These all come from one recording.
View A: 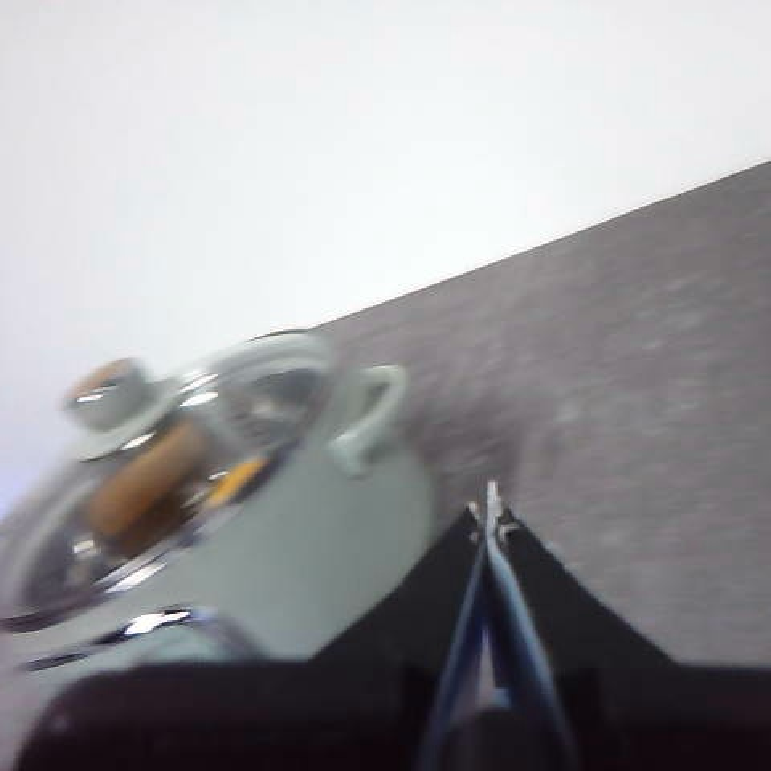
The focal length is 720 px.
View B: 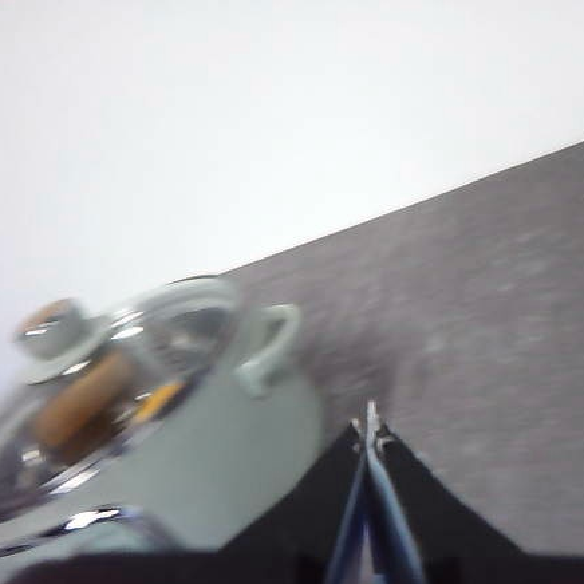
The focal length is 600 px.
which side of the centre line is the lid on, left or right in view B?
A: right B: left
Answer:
B
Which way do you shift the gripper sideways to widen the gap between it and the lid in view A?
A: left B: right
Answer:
B
